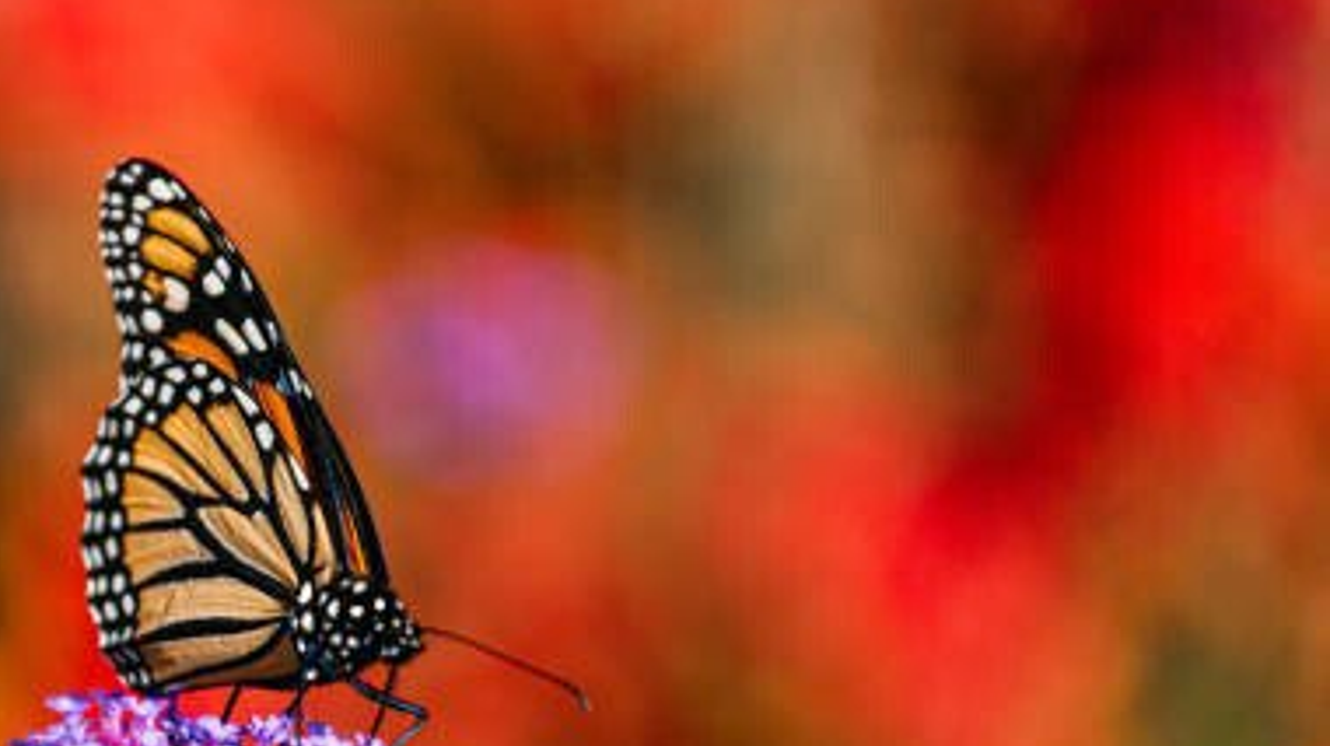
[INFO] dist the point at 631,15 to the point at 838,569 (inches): 3
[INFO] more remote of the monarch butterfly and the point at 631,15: point at 631,15
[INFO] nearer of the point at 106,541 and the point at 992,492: point at 106,541
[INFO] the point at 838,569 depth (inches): 16
